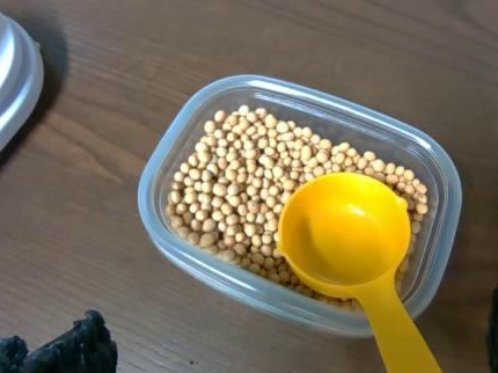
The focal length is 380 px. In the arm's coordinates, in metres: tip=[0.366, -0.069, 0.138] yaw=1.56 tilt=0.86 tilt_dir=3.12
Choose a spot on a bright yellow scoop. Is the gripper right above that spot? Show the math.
Bright yellow scoop: pixel (351, 235)
Where the gripper would land: (284, 364)
Gap right in the image ≈ 0.036 m
Gap up in the image ≈ 0.065 m
Image right, in the arm's axes = (cos(yaw), sin(yaw)) = (cos(1.56), sin(1.56)) = (0.011, 1.000)
Image up, in the arm's axes = (-sin(yaw), cos(yaw)) = (-1.000, 0.011)
Move = gap right · image right + gap up · image up = 0.036 · (0.011, 1.000) + 0.065 · (-1.000, 0.011) = (-0.065, 0.037) m
Target = tip + move = (0.366, -0.069) + (-0.065, 0.037) = (0.301, -0.032) m
Distance to move = √((-0.065)² + 0.037²) = 0.075 m
Lined up (within 0.02 m)? 0.075 ≥ 0.02, so no
